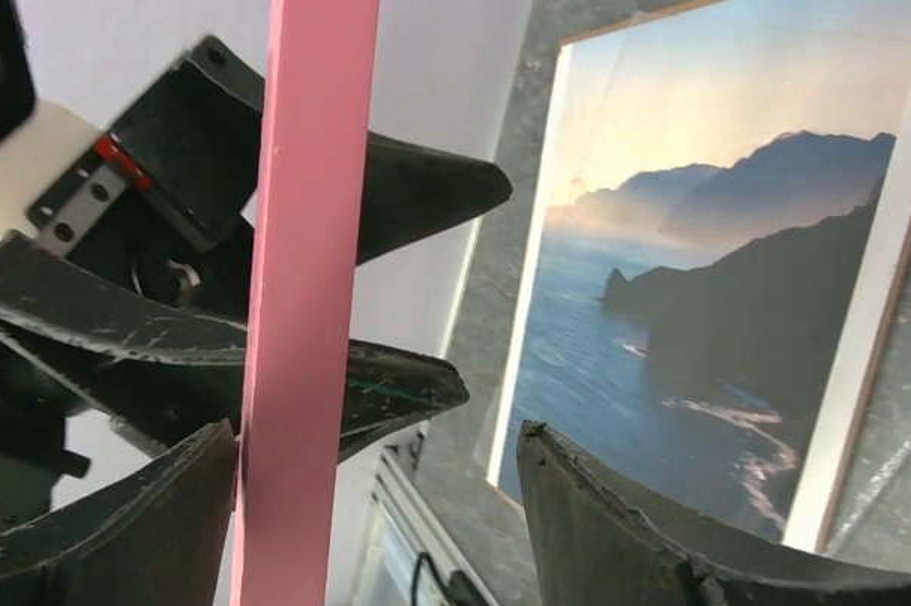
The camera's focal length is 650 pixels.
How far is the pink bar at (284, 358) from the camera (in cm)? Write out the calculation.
True size ≈ 1.9 cm
Edge pixels: (249, 355), (344, 363)
Size in pixels = √((344 - 249)² + (363 - 355)²) = 95 px
Depth = focal length · true size / size in pixels = 650 · 1.9 / 95 = 13.0 cm
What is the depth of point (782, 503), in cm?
36.6
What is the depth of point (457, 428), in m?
0.689
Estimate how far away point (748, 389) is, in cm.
38.7
